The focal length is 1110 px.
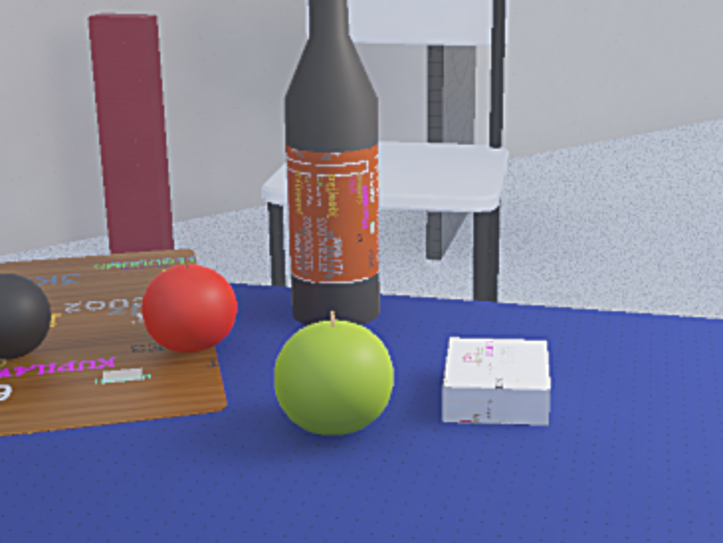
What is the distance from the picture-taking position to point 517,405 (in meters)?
0.754

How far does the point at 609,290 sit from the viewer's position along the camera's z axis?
2.818 m

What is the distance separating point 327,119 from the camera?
87.2 cm

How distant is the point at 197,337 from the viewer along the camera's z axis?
858 mm

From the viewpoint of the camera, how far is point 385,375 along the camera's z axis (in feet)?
2.400

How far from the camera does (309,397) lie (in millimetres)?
716

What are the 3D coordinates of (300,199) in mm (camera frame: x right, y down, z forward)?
(-49, -58, 904)

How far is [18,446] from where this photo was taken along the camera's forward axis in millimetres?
748

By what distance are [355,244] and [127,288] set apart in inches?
9.49

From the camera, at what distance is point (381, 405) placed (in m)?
0.734

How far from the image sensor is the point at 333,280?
916mm

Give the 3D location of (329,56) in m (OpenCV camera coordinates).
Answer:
(-0.025, -0.168, 0.871)

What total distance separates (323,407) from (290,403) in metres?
0.025

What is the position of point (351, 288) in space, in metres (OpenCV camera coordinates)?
(-0.008, 0.014, 0.921)
